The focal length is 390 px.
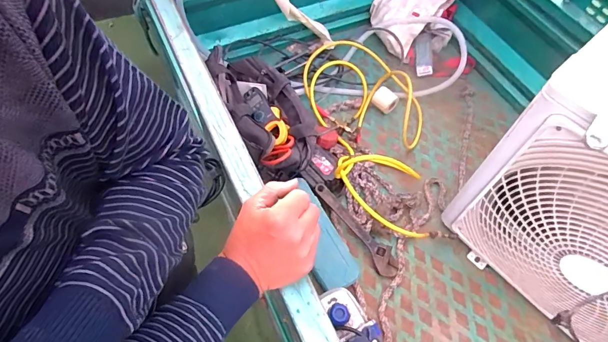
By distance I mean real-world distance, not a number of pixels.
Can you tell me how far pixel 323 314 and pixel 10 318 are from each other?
30.2 cm

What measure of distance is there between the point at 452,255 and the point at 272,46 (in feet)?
2.899

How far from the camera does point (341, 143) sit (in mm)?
1148

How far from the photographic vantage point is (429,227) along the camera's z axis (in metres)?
1.037

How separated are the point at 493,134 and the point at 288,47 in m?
0.742

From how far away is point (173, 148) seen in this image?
355 mm

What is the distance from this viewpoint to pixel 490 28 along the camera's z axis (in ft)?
4.358

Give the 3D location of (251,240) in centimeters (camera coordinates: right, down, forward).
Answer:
(-5.8, 7.7, 42.8)

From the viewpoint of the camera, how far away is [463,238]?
0.980 meters

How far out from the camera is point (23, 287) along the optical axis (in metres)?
0.246

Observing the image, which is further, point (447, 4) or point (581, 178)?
point (447, 4)

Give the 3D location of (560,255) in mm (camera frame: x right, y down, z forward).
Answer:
(481, 159, 722)

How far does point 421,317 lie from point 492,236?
0.832 ft

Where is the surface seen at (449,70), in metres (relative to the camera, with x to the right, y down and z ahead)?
(0.517, -0.356, 1.368)

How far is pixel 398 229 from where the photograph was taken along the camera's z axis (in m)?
0.925

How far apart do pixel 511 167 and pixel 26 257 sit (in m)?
0.739

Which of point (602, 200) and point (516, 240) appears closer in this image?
point (602, 200)

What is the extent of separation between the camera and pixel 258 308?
135.2cm

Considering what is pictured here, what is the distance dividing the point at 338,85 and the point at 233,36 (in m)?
0.379

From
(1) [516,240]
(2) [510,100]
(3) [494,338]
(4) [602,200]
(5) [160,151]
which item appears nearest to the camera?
(5) [160,151]

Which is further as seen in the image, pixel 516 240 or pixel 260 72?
pixel 260 72

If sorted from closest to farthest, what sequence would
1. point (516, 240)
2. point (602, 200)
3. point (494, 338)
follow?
1. point (602, 200)
2. point (516, 240)
3. point (494, 338)

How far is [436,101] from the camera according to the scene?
1.254m
